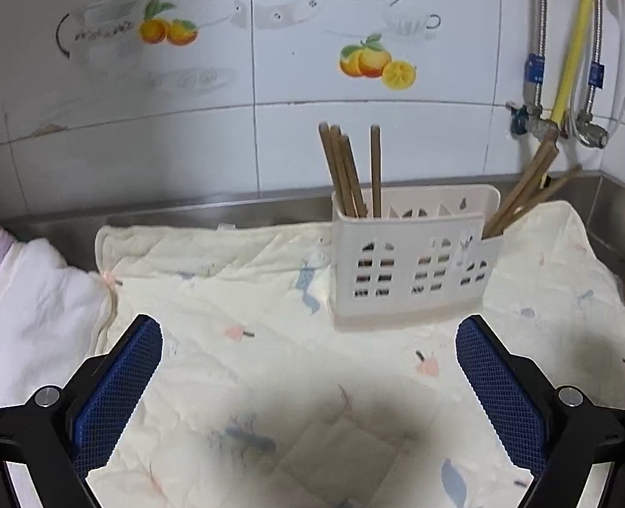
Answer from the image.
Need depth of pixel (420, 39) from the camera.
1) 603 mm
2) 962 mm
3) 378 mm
3)
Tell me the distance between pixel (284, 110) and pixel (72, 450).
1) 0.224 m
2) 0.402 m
2)
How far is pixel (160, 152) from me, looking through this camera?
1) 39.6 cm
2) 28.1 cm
1)
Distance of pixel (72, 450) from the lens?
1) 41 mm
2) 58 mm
2)
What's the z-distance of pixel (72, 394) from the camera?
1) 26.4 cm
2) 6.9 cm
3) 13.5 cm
2)
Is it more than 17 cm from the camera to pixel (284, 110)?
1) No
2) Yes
2)
